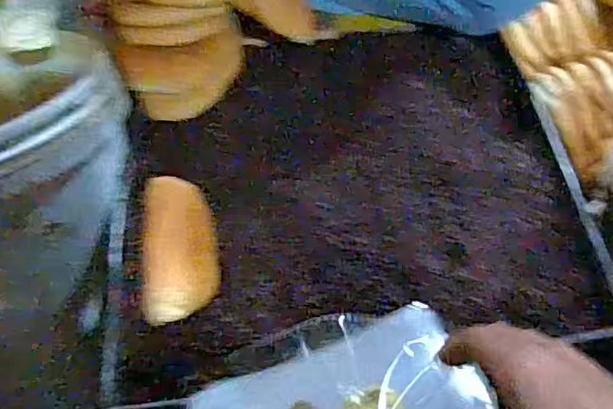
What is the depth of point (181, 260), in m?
0.51
